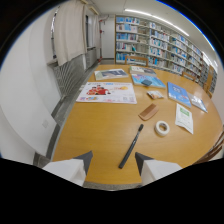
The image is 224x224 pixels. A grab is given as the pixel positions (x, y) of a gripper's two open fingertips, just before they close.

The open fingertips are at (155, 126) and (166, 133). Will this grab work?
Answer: No

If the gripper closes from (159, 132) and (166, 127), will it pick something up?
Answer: No

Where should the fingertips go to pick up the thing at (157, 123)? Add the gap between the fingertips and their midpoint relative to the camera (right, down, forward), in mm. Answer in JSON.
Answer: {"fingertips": [[154, 122], [169, 134]], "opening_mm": 87, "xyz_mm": [208, 66, 317]}

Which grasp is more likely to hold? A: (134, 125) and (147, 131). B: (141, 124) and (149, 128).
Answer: A

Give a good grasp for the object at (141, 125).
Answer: [[136, 126], [145, 130]]

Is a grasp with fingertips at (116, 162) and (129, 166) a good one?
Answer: No

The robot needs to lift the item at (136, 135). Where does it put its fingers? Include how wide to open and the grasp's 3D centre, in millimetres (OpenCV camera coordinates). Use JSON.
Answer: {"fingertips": [[126, 147], [134, 151]], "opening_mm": 31, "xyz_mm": [60, 123, 266]}

